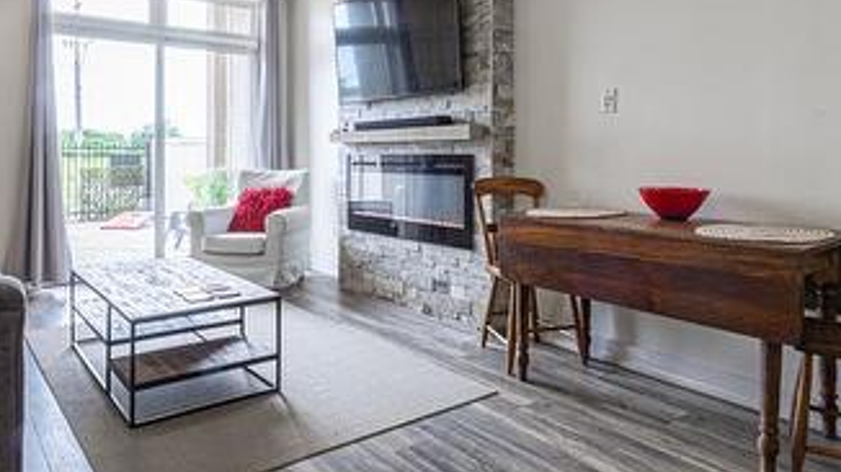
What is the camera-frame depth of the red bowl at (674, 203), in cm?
244.3
